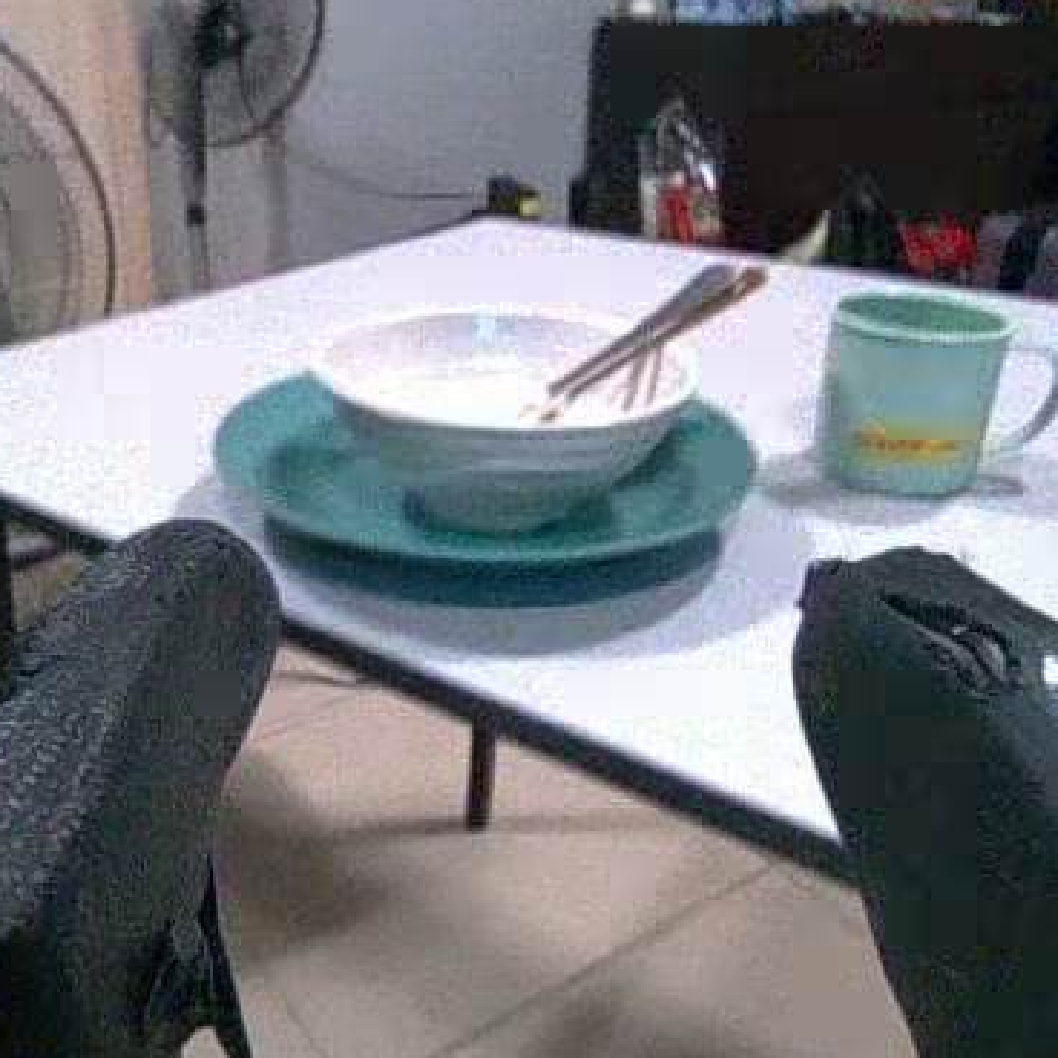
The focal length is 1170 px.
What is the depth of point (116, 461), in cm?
52.9
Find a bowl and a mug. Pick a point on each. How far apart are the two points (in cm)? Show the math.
Bowl: at (435, 386), depth ~ 50.2 cm
Mug: at (915, 357), depth ~ 49.7 cm
Offset in the image plane ~ 20.5 cm
Depth offset = 50.2 - 49.7 = 0.5 cm
Distance = sqrt(offset in the image plane**2 + depth offset**2) = sqrt(20.5**2 + 0.5**2) = 20.5 cm
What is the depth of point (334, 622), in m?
0.411
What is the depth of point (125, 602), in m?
0.081
